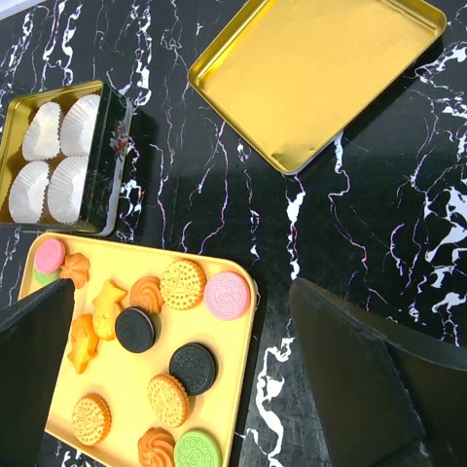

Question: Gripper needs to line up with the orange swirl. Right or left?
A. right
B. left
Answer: B

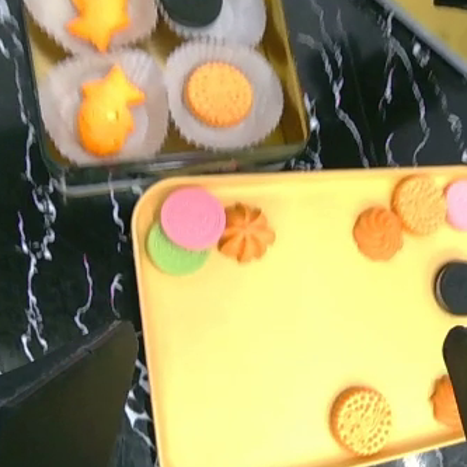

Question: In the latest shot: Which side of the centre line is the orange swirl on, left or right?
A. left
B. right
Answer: B

